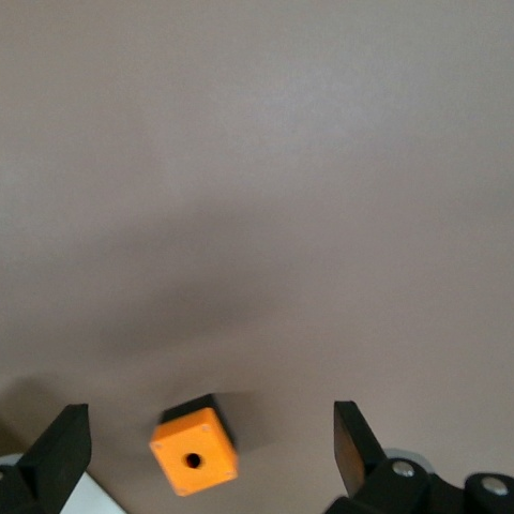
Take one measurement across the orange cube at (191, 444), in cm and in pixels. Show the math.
Actual size ~ 10.2 cm
Edges: (177, 406), (208, 489)
Apparent size = sqrt((208 - 177)**2 + (489 - 406)**2) = 89 px
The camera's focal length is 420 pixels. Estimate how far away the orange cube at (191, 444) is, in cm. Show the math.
Depth = focal length * actual size / apparent size = 420 * 10.2 / 89 = 48.1 cm
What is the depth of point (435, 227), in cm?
46.0
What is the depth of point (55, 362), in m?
0.516
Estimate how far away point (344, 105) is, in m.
0.433
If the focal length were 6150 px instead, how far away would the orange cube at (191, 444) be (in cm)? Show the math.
Depth = focal length * actual size / apparent size = 6150 * 10.2 / 89 = 704.8 cm
